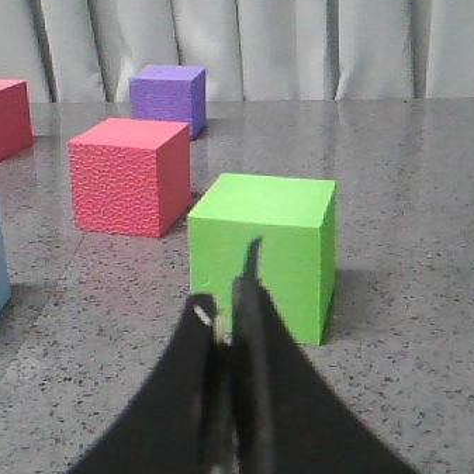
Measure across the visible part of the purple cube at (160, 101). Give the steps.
Actual size: about 6.8 cm
Edges: (131, 101), (204, 101)
Apparent size = 204 - 131 = 73 px
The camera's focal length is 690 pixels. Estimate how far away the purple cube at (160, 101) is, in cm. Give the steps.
Distance from the camera = focal length * actual size / apparent size = 690 * 6.8 / 73 = 64.3 cm
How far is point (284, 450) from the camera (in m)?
0.070
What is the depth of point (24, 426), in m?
0.273
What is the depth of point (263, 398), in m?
0.081
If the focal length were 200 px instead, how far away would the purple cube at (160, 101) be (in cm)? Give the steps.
Distance from the camera = focal length * actual size / apparent size = 200 * 6.8 / 73 = 18.6 cm
